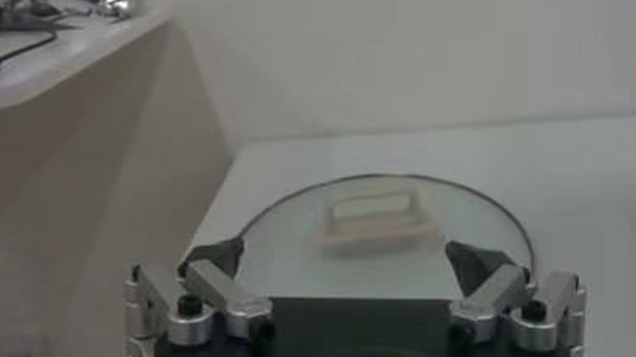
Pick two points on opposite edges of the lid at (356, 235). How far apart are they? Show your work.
Actual span ~ 27.8 cm
Edges: (244, 234), (529, 239)
Span in the image = sqrt((529 - 244)**2 + (239 - 234)**2) = 285 px
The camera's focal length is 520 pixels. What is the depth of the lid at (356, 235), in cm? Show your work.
Distance from the camera = focal length * actual span / span in the image = 520 * 27.8 / 285 = 50.7 cm
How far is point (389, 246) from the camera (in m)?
0.49
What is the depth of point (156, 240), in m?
0.85
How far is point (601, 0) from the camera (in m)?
0.65
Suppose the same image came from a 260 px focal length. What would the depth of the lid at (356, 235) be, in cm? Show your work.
Distance from the camera = focal length * actual span / span in the image = 260 * 27.8 / 285 = 25.4 cm
